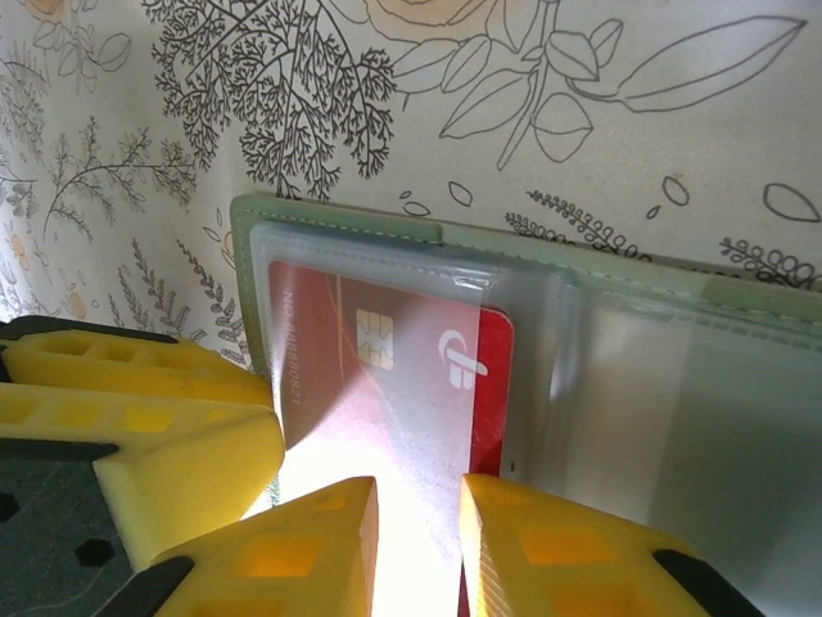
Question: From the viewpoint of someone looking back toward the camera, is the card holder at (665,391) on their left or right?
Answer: left

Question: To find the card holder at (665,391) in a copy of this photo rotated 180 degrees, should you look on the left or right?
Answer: left

